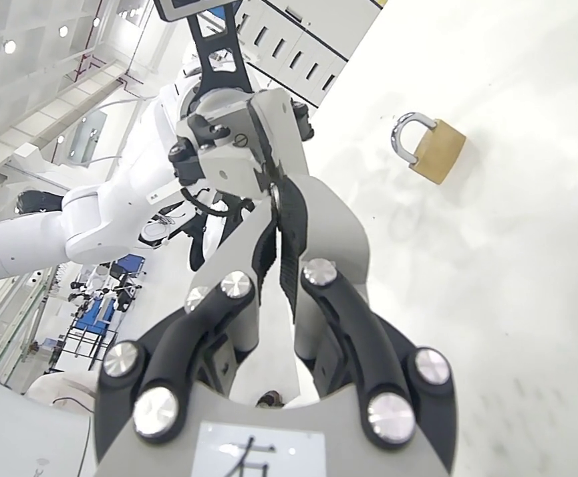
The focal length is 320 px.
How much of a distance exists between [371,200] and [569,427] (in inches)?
8.98

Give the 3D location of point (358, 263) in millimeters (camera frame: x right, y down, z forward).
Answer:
(22, 7, 100)

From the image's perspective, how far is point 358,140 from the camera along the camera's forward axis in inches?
15.78

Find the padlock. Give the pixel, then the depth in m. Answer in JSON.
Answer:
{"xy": [437, 151], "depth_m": 0.255}

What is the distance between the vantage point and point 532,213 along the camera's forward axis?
0.200 meters

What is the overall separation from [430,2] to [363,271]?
0.424m

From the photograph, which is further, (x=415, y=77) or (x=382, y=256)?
(x=415, y=77)

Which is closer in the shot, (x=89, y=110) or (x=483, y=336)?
(x=483, y=336)

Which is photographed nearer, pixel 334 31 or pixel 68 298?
pixel 334 31

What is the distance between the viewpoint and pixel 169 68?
213.19 inches

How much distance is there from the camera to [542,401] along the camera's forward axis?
0.550 ft

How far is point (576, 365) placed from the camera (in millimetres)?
160

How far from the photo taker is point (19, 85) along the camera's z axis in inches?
163.28

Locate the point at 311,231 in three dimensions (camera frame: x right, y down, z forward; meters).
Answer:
(0.008, -0.002, 0.101)

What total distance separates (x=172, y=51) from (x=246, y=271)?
6.543m

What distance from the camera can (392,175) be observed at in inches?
12.74

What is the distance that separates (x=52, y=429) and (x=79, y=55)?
264.01 inches

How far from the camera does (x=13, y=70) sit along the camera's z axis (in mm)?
3897
